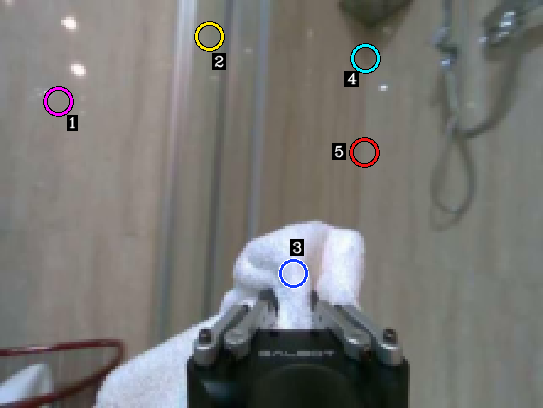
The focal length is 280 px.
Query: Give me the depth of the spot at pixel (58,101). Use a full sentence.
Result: From where the picture was taken, the spot at pixel (58,101) is about 26.3in away.
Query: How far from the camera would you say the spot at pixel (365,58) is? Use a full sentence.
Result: From where the picture was taken, the spot at pixel (365,58) is about 49.2in away.
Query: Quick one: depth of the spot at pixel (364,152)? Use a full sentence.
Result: Seen from the camera, the spot at pixel (364,152) lies at a depth of 48.4in.
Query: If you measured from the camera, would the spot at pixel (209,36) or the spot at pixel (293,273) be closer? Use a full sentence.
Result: Between the spot at pixel (209,36) and the spot at pixel (293,273), the one more in the foreground is the spot at pixel (293,273).
